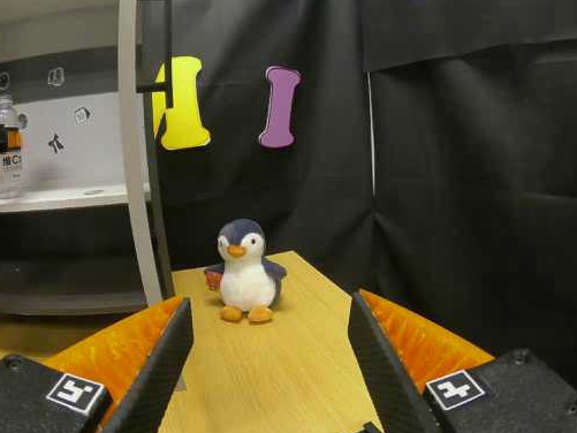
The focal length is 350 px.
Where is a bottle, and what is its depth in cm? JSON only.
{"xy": [7, 177], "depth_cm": 46.9}
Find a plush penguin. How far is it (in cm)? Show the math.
Pixel: (247, 272)
Endpoints: (219, 263), (280, 284)
Size in the image = sqrt((280 - 219)^2 + (284 - 263)^2) = 65 px
Actual size: about 12.9 cm
Depth = focal length * actual size / size in the image = 350 * 12.9 / 65 = 69.5 cm
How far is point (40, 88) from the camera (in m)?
0.618
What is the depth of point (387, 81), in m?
1.140
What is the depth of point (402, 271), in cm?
120.5
